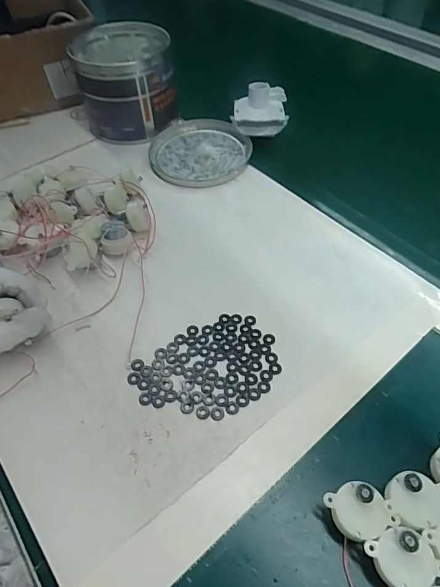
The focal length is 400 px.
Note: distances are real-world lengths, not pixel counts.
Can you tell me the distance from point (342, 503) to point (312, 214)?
0.30m

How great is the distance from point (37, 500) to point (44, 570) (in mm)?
43

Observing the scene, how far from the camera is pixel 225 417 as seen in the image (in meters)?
0.31

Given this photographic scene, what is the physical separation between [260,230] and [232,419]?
0.22 meters

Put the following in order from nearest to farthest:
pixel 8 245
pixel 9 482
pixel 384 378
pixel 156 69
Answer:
pixel 9 482
pixel 384 378
pixel 8 245
pixel 156 69

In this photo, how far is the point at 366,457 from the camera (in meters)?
0.29

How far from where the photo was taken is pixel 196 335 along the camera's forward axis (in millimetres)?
356

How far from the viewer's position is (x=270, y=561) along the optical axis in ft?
0.83

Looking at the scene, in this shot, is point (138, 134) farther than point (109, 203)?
Yes

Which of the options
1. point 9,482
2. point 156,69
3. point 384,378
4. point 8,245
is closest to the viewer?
point 9,482

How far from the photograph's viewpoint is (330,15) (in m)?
0.79

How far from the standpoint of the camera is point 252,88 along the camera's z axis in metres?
0.53

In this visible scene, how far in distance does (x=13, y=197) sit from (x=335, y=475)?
41.8cm

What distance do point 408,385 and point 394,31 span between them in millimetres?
703

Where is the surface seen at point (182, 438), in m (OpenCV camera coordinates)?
(-0.029, 0.109, 0.301)

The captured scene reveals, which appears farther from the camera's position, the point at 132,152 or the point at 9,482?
the point at 132,152

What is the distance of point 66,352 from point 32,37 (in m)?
0.41

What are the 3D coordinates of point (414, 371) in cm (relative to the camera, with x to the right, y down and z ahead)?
(16.1, 6.4, 33.0)

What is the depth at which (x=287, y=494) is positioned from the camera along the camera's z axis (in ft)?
0.91

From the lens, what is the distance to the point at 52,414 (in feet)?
1.02

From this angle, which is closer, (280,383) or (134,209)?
(280,383)

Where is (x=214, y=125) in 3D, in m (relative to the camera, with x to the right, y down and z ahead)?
(-0.007, -0.229, 0.543)

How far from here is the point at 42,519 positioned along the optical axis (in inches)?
10.64
